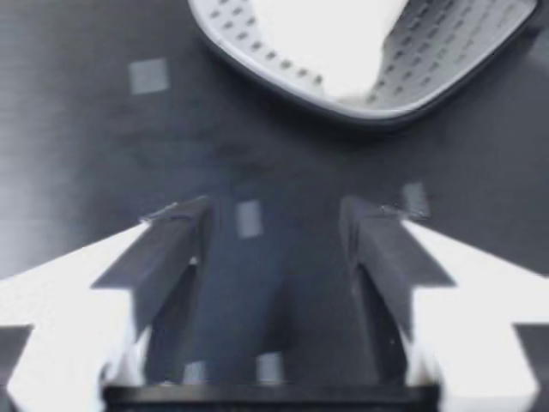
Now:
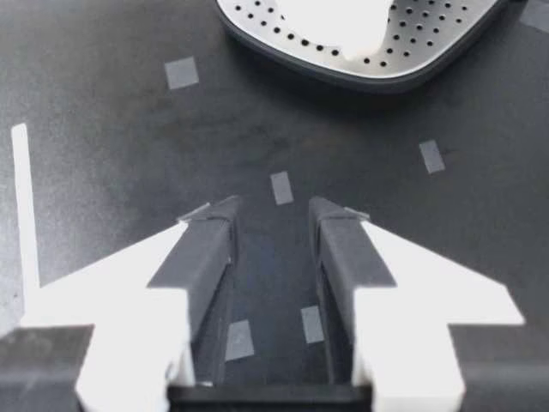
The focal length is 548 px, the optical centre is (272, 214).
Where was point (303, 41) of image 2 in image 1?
[284, 62]
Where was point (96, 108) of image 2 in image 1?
[49, 108]
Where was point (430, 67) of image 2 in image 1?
[425, 107]
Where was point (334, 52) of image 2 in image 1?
[318, 79]
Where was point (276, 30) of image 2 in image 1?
[255, 46]
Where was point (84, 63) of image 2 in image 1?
[39, 53]
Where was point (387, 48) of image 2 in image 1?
[379, 80]
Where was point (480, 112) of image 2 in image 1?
[474, 155]
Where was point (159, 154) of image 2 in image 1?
[116, 169]
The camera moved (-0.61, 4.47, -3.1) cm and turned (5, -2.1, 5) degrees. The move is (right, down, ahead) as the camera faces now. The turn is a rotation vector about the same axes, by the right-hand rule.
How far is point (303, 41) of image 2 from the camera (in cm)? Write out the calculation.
Same point in image 1: (284, 62)
Lens distortion: small
Without the rotation = (284, 62) rotated by (-5, 2.1, -5) degrees = (293, 111)
Parallax in y = 111 - 41 = 70 px
Pixels from centre = 111 - 214 = -103 px
Depth = (focal length * move down - pixels from centre * move ahead) / parallax = (548 * 4.47 - (-103) * (-3.1)) / 70 = (2449.56 - 319.3) / 70 = 2130.26 / 70 = 30.4 cm
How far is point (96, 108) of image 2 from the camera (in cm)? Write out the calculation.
Same point in image 1: (49, 108)
Lens distortion: small
Without the rotation = (49, 108) rotated by (-5, 2.1, -5) degrees = (68, 176)
Parallax in y = 176 - 108 = 68 px
Pixels from centre = 176 - 214 = -38 px
Depth = (focal length * move down - pixels from centre * move ahead) / parallax = (548 * 4.47 - (-38) * (-3.1)) / 68 = (2449.56 - 117.8) / 68 = 2331.76 / 68 = 34.3 cm
